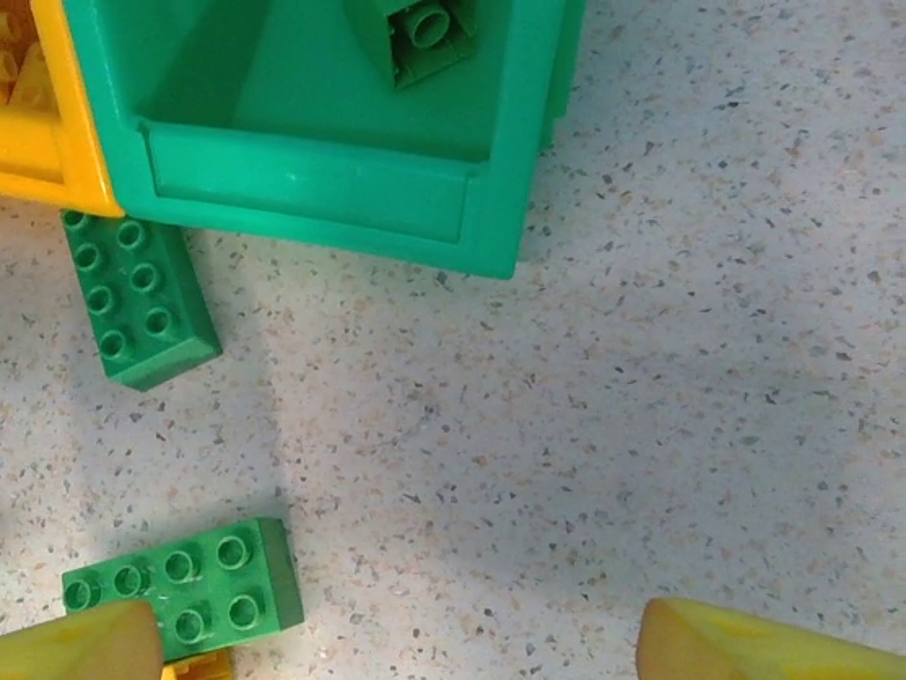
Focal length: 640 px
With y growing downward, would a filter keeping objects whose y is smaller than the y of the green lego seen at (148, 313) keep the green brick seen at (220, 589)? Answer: No.
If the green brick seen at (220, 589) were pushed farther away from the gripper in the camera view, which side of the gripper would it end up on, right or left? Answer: Left.
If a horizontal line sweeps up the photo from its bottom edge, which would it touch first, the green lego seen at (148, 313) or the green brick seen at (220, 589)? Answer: The green brick.
